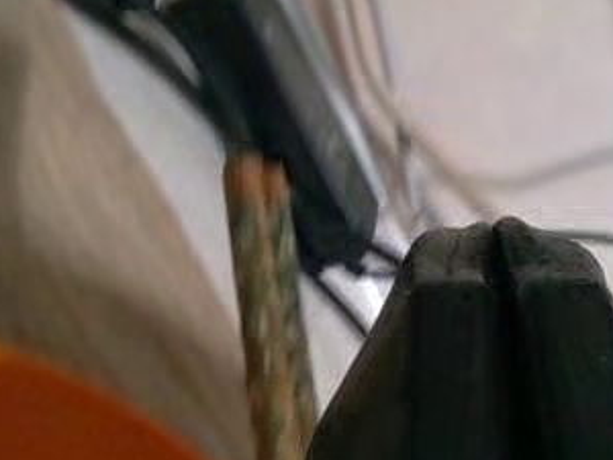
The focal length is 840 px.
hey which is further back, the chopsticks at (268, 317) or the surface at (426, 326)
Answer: The chopsticks at (268, 317)
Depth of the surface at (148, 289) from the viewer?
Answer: About 0.25 m
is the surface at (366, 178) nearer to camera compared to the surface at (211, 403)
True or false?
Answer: False
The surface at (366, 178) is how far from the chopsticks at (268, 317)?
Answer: About 0.26 m
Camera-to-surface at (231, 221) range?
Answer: About 0.15 m
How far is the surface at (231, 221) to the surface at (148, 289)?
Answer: About 0.10 m
